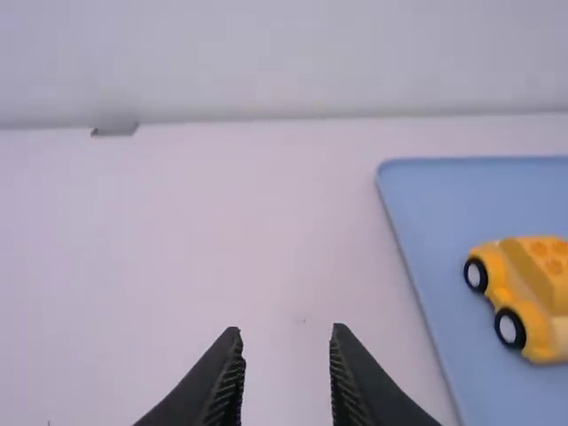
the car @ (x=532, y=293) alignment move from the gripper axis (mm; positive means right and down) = [168, 77]
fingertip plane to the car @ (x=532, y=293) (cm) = 12.0
